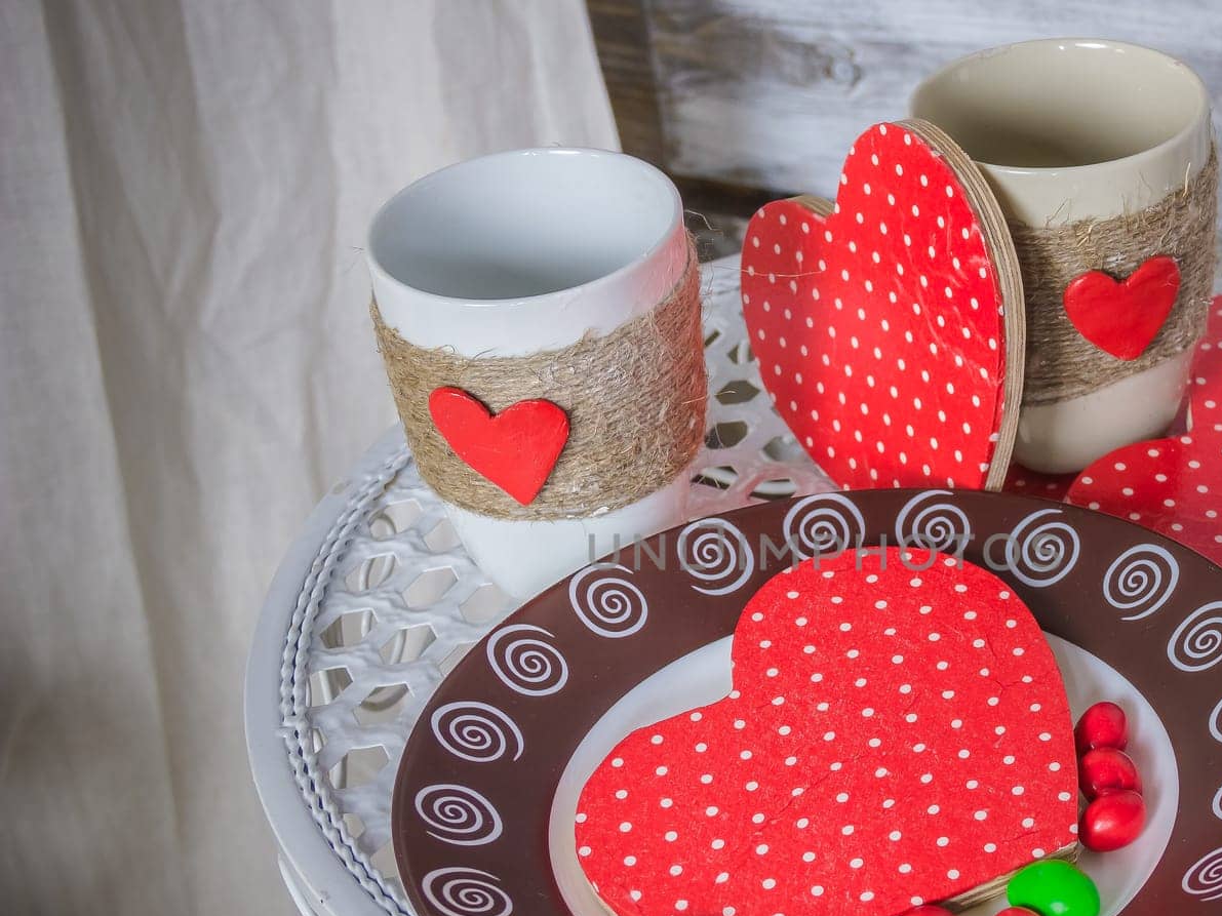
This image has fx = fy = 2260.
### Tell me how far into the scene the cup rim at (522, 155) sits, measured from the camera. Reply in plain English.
616 mm.

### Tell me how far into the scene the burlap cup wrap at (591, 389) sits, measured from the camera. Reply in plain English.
578 mm.

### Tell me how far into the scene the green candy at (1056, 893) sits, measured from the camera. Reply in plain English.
522 mm.

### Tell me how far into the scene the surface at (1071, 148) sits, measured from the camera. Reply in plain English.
653 mm.

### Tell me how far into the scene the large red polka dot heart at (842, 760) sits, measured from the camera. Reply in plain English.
553 mm.

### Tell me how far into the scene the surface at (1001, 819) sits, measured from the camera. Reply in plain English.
536 mm.

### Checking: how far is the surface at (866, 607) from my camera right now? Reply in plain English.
It's roughly 588 mm from the lens.

